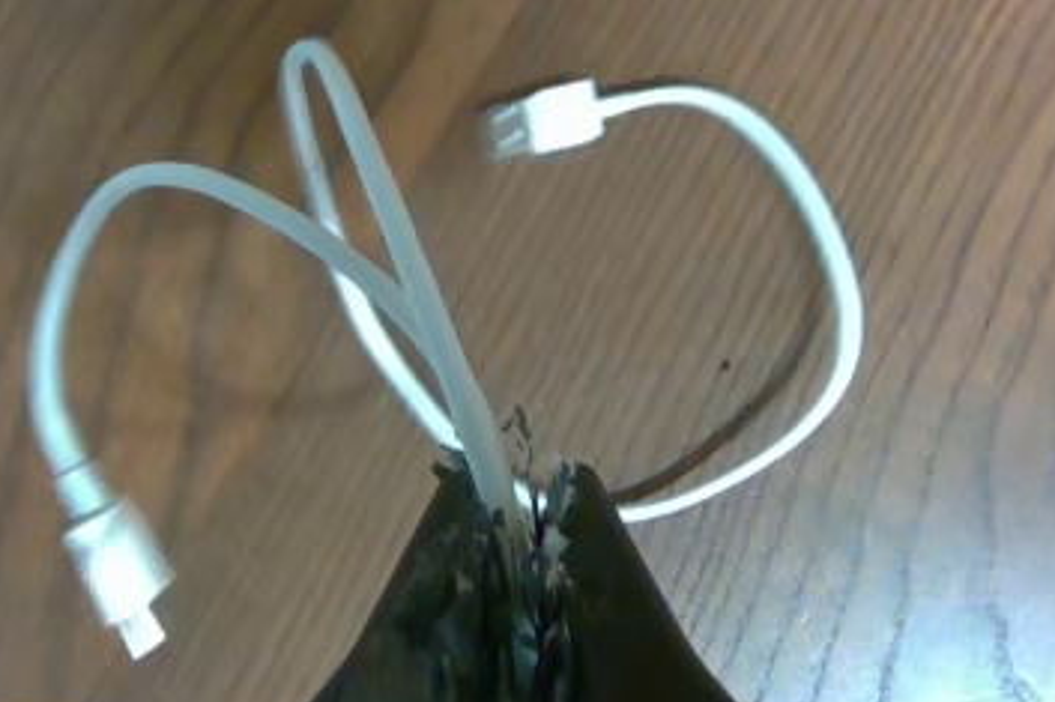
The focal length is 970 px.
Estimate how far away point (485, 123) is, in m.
0.23
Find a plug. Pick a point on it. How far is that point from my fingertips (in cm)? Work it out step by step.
Where the fingertips would meet: at (500, 575), depth ≈ 9.5 cm
Plug: at (124, 566), depth ≈ 23.0 cm
Ahead = object depth - fingertip depth = 23.0 - 9.5 = 13.5 cm
Right of the fingertips ≈ -9.0 cm
Down from the fingertips ≈ 4.8 cm
Total distance = √(ahead² + right² + down²) = √(13.5² + (-9.0)² + 4.8²) = 16.9 cm
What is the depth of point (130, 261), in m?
0.24
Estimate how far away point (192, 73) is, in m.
0.24
